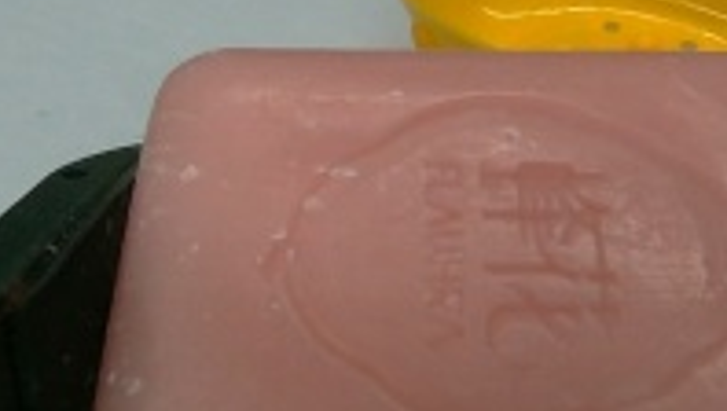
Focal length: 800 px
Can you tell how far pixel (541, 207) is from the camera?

It's roughly 7.4 centimeters from the lens.

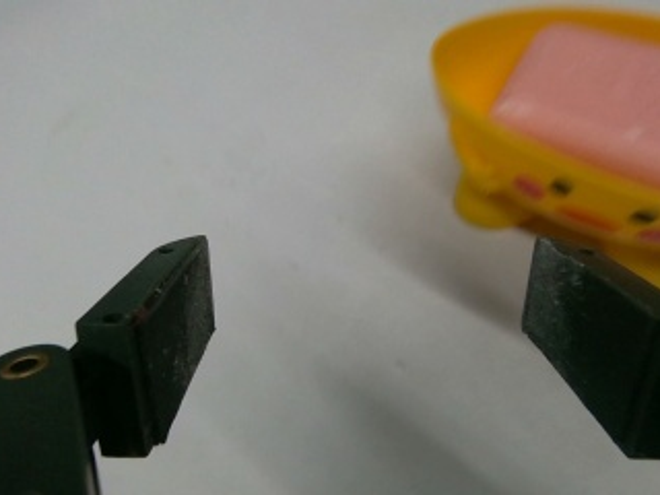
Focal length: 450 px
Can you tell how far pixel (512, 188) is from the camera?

It's roughly 13.8 centimeters from the lens.

